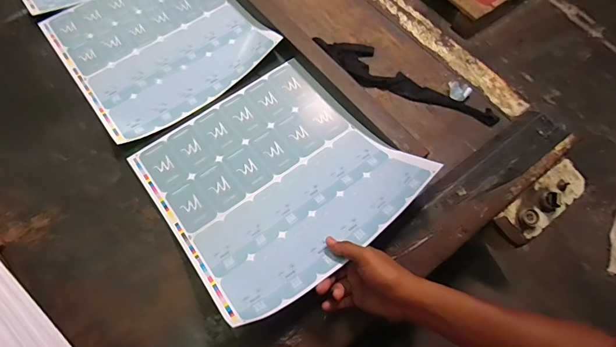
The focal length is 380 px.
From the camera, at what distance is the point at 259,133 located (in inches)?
26.72

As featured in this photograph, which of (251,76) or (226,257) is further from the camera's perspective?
(251,76)

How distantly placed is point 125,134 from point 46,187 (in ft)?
0.51

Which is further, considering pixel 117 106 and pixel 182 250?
pixel 117 106

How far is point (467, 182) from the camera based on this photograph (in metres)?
0.62

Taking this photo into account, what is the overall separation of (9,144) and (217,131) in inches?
14.59

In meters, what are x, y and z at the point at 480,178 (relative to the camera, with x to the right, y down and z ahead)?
(0.278, 0.008, 0.613)

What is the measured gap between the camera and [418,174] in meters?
0.56

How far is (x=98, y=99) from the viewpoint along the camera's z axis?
712 mm

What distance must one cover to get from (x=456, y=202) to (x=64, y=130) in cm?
69.3

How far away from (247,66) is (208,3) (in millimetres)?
199

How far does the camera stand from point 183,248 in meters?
0.57

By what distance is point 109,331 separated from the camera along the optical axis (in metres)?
0.55

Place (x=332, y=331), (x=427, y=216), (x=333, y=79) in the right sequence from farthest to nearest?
(x=333, y=79), (x=427, y=216), (x=332, y=331)

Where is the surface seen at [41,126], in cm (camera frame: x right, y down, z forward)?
(-48.6, -8.7, 69.2)

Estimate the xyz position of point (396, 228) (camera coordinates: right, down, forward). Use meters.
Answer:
(0.136, 0.085, 0.584)

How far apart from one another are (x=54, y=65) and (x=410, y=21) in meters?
0.72

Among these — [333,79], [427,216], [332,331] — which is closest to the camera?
[332,331]

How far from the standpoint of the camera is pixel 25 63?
29.61 inches

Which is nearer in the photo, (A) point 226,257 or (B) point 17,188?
(A) point 226,257

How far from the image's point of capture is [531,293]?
1.40 meters

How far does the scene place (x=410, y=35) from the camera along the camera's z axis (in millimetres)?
783

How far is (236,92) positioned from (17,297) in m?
0.46
